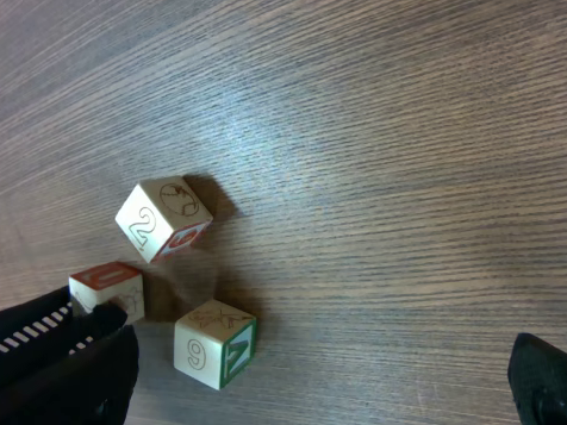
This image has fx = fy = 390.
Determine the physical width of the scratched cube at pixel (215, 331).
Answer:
around 4.4 cm
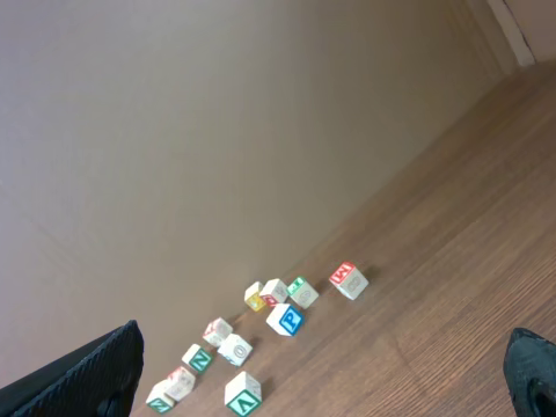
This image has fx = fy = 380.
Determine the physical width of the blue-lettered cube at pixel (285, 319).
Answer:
around 4.2 cm
